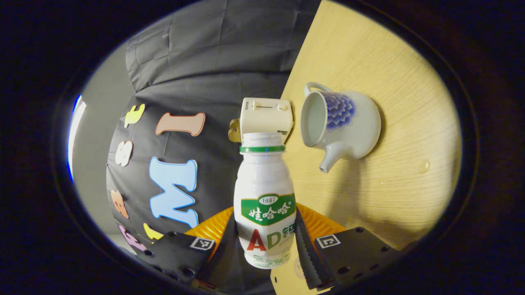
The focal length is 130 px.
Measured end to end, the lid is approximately three centimetres.
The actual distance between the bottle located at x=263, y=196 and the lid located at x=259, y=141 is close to five centimetres.
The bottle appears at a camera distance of nine centimetres.
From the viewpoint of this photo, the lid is ten centimetres away.
